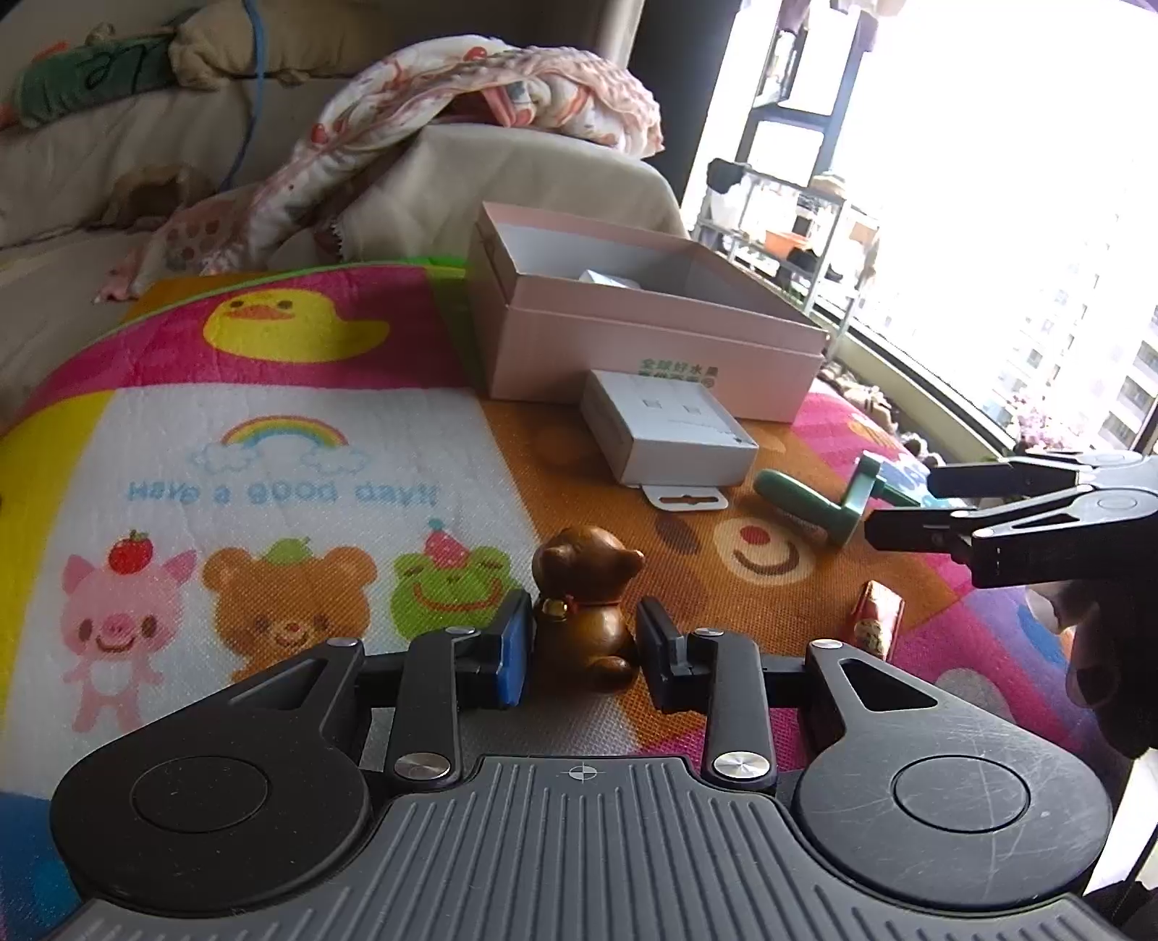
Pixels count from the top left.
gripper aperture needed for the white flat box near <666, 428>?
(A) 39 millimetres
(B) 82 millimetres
(B) 82 millimetres
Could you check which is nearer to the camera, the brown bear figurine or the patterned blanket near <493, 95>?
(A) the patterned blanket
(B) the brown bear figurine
(B) the brown bear figurine
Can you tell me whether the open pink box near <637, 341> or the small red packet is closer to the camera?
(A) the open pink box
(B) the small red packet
(B) the small red packet
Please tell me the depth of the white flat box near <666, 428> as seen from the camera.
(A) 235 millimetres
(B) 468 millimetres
(A) 235 millimetres
